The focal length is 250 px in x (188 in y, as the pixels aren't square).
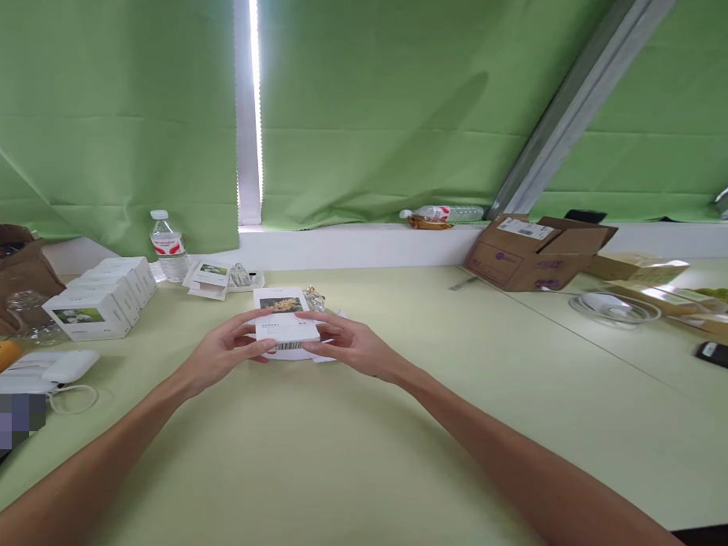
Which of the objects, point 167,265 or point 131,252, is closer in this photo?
point 131,252

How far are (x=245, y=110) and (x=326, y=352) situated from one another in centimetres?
60.2

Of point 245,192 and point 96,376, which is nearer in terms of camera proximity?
point 96,376

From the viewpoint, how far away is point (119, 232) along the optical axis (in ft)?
1.26

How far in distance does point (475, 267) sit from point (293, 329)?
61.3 cm

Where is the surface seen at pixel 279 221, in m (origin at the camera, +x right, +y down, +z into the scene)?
(-0.224, -0.180, 0.615)

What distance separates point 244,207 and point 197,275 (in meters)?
0.25

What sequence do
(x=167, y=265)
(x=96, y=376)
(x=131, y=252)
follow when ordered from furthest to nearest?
(x=167, y=265)
(x=131, y=252)
(x=96, y=376)

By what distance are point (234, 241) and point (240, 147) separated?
0.27 meters

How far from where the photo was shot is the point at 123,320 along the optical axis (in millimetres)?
322

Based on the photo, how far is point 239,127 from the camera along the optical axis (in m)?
0.45

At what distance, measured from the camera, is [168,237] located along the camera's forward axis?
0.43m

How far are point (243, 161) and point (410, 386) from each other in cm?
61.7

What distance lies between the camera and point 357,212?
707 millimetres

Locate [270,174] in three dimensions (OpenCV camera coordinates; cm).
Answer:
(-22.5, -32.0, 55.8)

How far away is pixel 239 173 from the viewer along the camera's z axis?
498 mm

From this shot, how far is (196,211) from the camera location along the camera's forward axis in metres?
0.45

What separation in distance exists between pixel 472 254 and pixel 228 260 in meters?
0.66

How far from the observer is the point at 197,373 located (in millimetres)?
226

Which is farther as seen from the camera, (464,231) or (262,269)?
(464,231)

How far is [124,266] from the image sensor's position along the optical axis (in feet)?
1.18

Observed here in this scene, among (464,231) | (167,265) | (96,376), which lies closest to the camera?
(96,376)

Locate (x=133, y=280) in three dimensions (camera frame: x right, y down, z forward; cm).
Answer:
(-43.1, 2.0, 36.1)
